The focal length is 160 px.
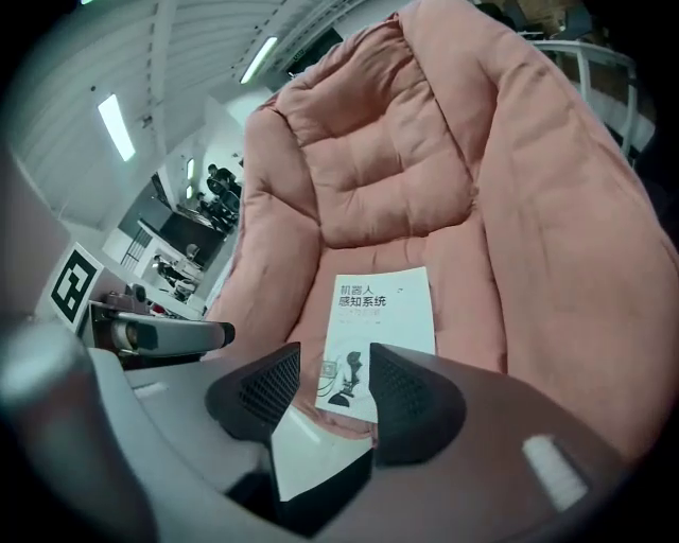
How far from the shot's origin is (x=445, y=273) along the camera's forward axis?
23.6 cm

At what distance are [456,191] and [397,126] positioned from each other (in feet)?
0.571

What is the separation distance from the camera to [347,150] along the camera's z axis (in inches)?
12.82

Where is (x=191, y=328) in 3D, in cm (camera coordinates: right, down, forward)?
(-11.4, 5.0, 9.8)

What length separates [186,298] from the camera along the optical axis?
303.5cm

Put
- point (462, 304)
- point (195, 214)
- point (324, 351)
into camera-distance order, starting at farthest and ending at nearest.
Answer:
1. point (195, 214)
2. point (324, 351)
3. point (462, 304)

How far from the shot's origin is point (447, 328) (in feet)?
0.659

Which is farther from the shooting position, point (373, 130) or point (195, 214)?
point (195, 214)

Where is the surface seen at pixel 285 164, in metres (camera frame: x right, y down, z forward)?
(-0.124, -0.260, 0.362)

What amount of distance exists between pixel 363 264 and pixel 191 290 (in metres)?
4.581

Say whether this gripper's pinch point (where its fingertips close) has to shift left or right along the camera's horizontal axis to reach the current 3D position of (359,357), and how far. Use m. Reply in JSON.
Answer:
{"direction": "right", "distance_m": 0.048}

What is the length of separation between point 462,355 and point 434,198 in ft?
0.863

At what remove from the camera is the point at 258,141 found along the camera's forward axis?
34.7 cm

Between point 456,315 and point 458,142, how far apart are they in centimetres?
28.9

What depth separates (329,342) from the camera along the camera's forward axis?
0.281 meters

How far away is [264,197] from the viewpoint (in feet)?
1.193

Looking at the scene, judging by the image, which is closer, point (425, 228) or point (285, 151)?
point (425, 228)

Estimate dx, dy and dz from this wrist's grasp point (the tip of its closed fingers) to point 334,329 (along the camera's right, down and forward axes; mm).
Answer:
(8, 67, 185)

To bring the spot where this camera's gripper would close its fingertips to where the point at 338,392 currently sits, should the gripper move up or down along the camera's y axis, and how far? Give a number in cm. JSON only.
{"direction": "down", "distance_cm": 15.2}

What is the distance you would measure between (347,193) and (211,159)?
17.813 feet

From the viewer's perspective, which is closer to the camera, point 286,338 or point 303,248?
point 286,338

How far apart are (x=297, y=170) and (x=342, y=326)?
1.266ft

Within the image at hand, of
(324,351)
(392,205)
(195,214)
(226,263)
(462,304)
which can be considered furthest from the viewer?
(195,214)

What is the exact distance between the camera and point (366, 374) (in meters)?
0.224

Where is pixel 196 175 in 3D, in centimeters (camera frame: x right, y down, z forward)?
(-454.3, -299.9, 389.5)

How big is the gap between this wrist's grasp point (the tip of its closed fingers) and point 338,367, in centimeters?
18.6

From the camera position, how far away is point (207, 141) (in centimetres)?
289.2
